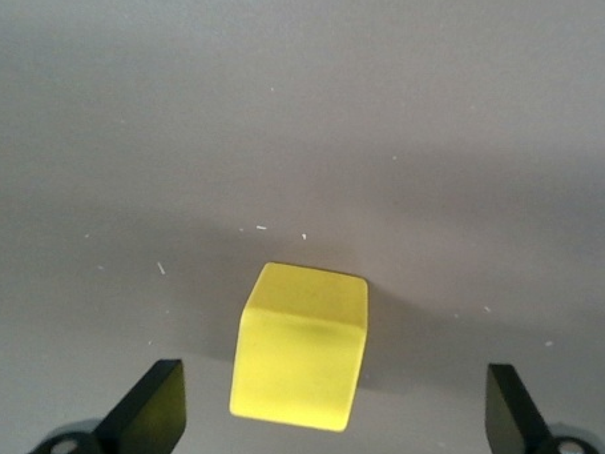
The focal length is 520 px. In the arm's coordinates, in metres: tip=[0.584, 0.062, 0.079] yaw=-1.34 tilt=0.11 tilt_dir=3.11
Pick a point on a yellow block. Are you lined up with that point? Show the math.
Yellow block: at (305, 318)
Where the gripper would land: (351, 300)
Gap right in the picture ≈ -0.018 m
Gap up in the picture ≈ -0.001 m
Picture right, in the arm's axes = (cos(yaw), sin(yaw)) = (cos(-1.34), sin(-1.34)) = (0.229, -0.973)
Picture up, in the arm's axes = (-sin(yaw), cos(yaw)) = (0.973, 0.229)
Move = gap right × picture right + gap up × picture up = -0.018 × (0.229, -0.973) + (-0.001) × (0.973, 0.229) = (-0.005, 0.017) m
Target = tip + move = (0.584, 0.062) + (-0.005, 0.017) = (0.579, 0.079) m
Distance to move = √((-0.005)² + 0.017²) = 0.018 m
Lined up (within 0.02 m)? 0.018 < 0.02, so yes
